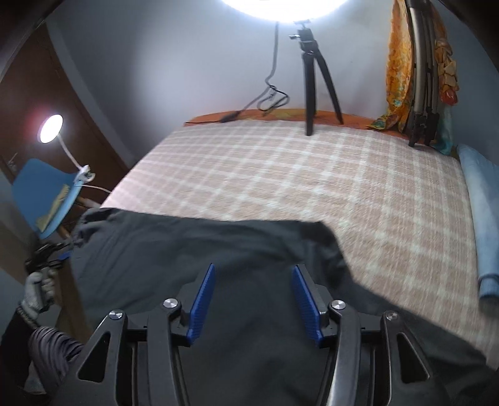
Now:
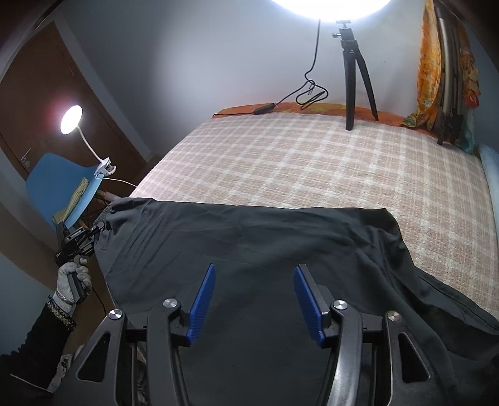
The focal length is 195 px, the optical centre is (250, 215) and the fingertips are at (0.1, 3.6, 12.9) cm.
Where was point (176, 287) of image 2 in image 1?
[129, 294]
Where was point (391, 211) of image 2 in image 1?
[338, 223]
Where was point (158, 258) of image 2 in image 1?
[117, 266]
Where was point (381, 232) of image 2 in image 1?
[318, 247]
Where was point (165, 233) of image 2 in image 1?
[124, 242]
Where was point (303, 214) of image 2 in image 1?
[240, 227]
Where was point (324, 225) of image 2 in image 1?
[258, 239]
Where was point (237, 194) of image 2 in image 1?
[187, 205]
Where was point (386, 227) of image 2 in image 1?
[325, 242]
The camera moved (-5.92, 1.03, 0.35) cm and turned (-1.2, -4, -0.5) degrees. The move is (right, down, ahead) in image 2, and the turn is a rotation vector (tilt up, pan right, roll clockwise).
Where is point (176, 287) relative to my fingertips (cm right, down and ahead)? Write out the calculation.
Same point in image 1: (129, 294)
Lens distortion: too large to triangulate
Depth ~ 22.7 cm
Right of the camera ~ -9.6 cm
Down from the camera ~ 9.3 cm
Offset = (right, down, depth) - fingertips = (-9.6, 9.3, 22.7) - (0.1, 3.6, 12.9) = (-9.7, 5.7, 9.8) cm
Between the fingers? no
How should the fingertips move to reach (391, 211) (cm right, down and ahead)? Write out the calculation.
Same point in image 1: (338, 223)
Lens distortion: too large to triangulate
Depth ~ 19.8 cm
Right of the camera ~ 17.6 cm
Down from the camera ~ -0.5 cm
Offset = (right, down, depth) - fingertips = (17.6, -0.5, 19.8) - (0.1, 3.6, 12.9) = (17.5, -4.1, 6.9) cm
Between the fingers? no
